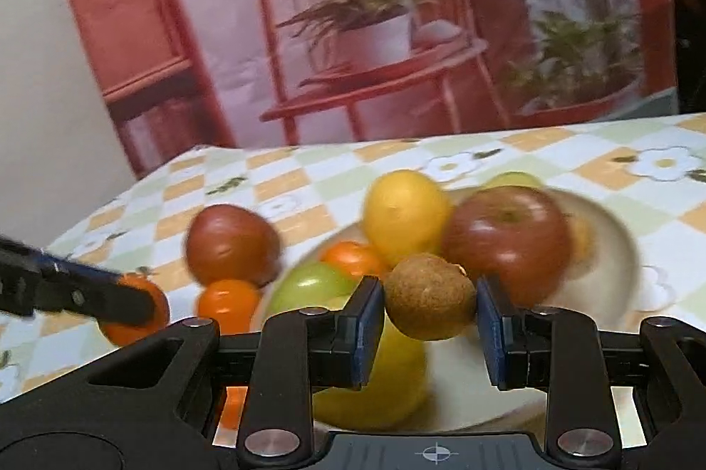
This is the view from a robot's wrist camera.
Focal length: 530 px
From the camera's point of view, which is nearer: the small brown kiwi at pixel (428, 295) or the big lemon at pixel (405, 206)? The small brown kiwi
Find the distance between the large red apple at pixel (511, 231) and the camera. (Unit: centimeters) 22.3 centimeters
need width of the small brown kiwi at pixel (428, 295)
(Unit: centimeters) 2.5 centimeters
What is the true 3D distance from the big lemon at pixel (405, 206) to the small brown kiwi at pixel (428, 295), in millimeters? 153 millimeters
